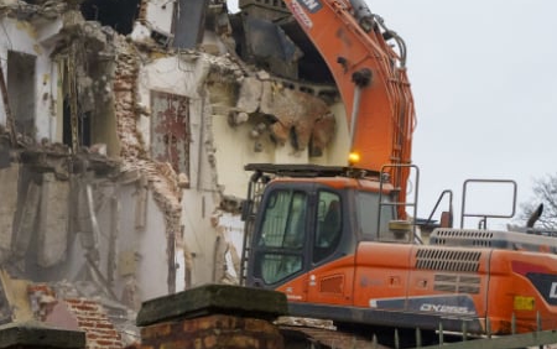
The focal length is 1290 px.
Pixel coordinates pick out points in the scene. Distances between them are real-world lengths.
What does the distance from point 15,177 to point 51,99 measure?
131 inches

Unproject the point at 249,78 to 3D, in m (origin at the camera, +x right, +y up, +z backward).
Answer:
(-0.68, 2.22, -29.81)

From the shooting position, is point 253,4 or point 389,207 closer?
point 389,207

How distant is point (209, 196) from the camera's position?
28231 millimetres

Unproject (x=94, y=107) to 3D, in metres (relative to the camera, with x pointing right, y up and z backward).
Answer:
(-3.76, 1.38, -26.13)

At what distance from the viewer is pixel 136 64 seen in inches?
1065

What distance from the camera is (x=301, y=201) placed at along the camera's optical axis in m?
16.2

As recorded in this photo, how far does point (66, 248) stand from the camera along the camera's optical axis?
22552 millimetres

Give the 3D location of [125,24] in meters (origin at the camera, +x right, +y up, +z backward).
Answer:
(-3.38, 3.33, -28.31)

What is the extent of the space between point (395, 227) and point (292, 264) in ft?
4.48

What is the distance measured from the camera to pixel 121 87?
26.5 metres

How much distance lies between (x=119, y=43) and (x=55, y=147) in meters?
4.76

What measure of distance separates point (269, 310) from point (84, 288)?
16.0 metres

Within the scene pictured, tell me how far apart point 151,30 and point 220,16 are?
2532mm

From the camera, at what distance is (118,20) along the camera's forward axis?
2838cm

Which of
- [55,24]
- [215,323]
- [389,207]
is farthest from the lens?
[55,24]

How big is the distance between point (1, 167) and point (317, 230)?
7918 millimetres

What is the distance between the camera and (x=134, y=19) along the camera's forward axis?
28.1 m

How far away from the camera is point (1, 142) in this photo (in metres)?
22.0

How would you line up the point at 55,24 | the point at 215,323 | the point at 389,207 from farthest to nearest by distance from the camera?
the point at 55,24
the point at 389,207
the point at 215,323

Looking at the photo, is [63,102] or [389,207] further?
[63,102]

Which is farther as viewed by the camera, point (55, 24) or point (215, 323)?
point (55, 24)

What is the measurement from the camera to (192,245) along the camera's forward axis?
27359 mm
